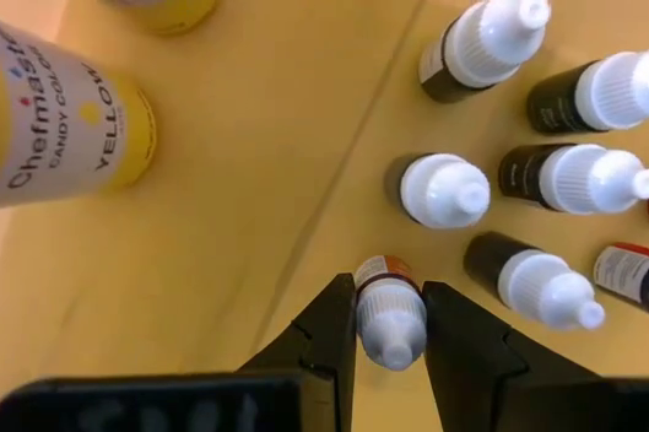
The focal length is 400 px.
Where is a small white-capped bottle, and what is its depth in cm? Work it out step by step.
Position in the image: (629, 87)
Endpoints: (608, 56), (631, 126)
Apparent size = √((631 − 608)² + (126 − 56)²) = 74 px
Actual size ≈ 1.7 cm
Distance = focal length × actual size ÷ apparent size = 400 × 1.7 ÷ 74 = 9.2 cm
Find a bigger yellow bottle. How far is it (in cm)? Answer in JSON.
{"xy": [60, 135], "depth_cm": 6.8}
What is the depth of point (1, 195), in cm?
6.4
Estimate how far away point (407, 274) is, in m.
0.111
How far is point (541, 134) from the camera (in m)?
0.126
